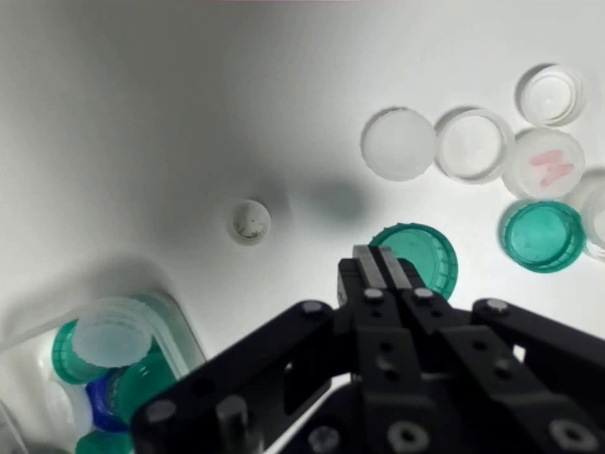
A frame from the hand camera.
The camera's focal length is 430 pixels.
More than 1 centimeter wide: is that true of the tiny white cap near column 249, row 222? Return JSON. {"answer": true}
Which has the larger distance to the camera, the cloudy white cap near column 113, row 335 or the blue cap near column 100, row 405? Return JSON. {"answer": "blue cap"}
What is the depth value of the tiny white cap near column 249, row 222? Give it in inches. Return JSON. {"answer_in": 10.2}
